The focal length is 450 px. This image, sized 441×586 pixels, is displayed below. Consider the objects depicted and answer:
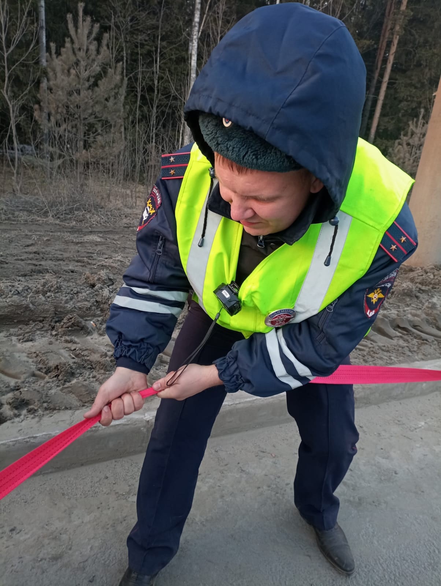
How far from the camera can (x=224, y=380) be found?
165 centimetres

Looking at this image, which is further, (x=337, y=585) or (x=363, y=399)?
(x=363, y=399)

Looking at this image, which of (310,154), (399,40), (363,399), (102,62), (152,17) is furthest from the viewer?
(399,40)

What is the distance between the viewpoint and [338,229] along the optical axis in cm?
151

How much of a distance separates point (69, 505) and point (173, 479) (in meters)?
0.76

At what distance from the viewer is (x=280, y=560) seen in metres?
2.08

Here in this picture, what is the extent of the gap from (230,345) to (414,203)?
543 cm

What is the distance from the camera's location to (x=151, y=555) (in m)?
1.82

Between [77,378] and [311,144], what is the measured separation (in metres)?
2.31

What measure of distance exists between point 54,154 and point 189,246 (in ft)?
31.7

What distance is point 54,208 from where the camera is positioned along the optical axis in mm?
7754

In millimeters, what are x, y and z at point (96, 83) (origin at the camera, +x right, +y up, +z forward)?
(-4204, 7131, 15273)

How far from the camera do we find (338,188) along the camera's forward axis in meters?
1.23

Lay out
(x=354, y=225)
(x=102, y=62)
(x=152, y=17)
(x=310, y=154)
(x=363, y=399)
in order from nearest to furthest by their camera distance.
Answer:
1. (x=310, y=154)
2. (x=354, y=225)
3. (x=363, y=399)
4. (x=102, y=62)
5. (x=152, y=17)

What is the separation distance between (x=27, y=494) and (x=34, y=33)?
16.8 meters

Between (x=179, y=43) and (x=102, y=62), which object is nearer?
(x=102, y=62)

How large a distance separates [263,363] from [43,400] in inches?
63.6

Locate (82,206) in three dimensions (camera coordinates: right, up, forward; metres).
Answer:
(-2.49, 1.56, 8.11)

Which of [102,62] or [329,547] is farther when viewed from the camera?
[102,62]

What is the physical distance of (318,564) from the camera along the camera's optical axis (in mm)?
2080

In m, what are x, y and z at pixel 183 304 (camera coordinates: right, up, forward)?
(-0.15, -0.05, 1.87)

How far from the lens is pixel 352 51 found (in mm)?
1164

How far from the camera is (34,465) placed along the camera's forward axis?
1.54m
